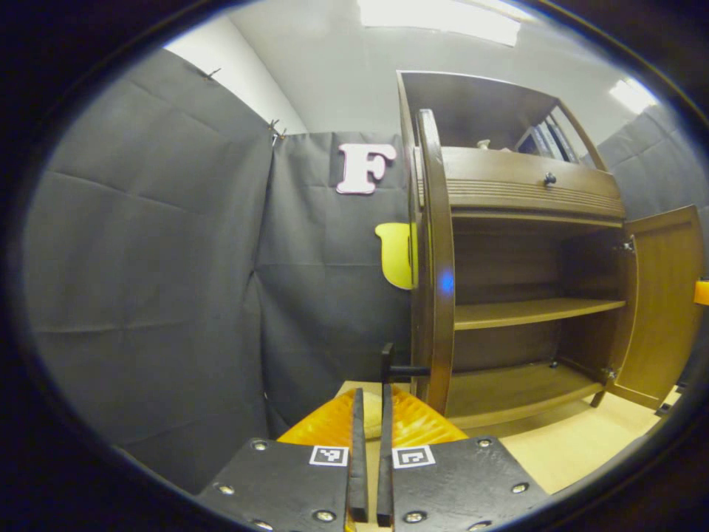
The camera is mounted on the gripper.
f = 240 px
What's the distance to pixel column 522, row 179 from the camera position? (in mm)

about 387 millimetres

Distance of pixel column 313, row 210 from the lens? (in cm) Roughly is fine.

about 111 centimetres

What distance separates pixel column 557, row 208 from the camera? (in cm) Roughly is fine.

about 36 centimetres

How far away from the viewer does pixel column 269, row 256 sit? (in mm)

about 1017 millimetres

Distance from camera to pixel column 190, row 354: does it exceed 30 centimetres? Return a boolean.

true

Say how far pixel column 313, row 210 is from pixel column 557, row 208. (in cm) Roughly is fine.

about 100 centimetres

